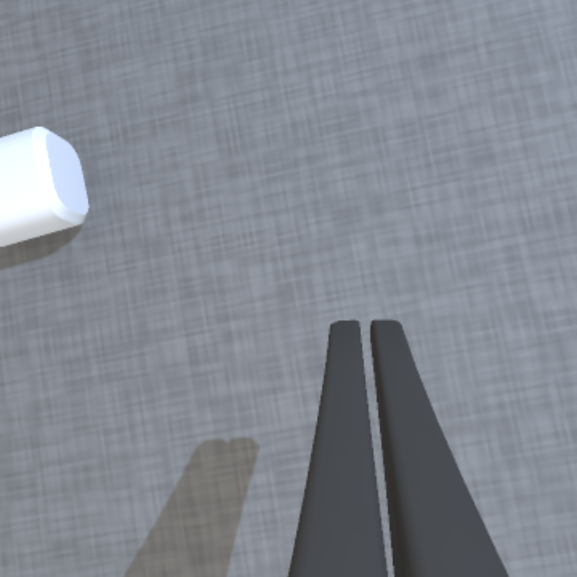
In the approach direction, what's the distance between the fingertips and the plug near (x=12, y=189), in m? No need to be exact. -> Something like 0.07 meters.
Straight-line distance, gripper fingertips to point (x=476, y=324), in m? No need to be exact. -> approx 0.07 meters
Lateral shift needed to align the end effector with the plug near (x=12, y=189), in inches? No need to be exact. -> My estimate is 4 inches left.
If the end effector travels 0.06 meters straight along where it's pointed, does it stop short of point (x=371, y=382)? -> Nope.
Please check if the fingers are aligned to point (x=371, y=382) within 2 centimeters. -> Nope.
